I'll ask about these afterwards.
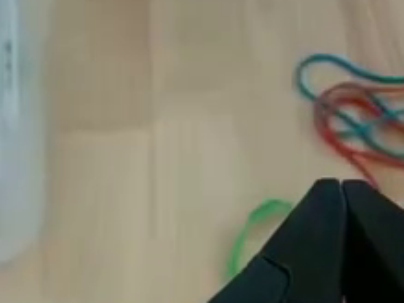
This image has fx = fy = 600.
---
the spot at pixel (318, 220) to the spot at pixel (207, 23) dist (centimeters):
21.3
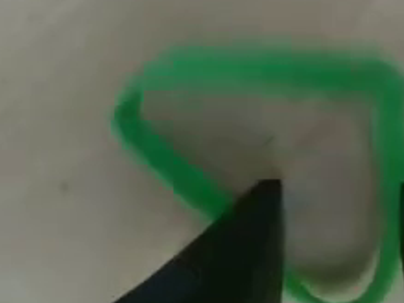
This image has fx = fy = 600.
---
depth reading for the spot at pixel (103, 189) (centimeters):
10.5
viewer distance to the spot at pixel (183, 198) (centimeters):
10.6
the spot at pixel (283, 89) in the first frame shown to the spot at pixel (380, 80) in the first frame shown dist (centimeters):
4.7
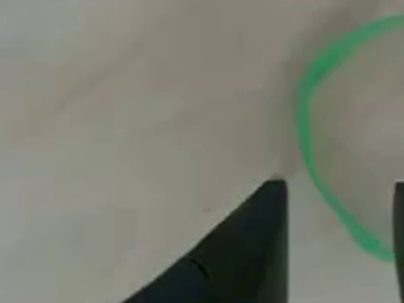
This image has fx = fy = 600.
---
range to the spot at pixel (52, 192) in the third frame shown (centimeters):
14.0
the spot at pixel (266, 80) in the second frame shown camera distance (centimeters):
10.0
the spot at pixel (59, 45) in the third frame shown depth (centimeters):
13.1
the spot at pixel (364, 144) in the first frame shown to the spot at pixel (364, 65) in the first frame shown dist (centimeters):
4.1
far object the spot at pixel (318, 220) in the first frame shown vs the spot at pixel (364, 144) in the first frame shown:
spot at pixel (364, 144) in the first frame shown
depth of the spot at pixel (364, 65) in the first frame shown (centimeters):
27.6
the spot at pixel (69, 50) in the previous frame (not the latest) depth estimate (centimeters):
9.8
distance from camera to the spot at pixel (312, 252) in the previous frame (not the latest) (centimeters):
10.9
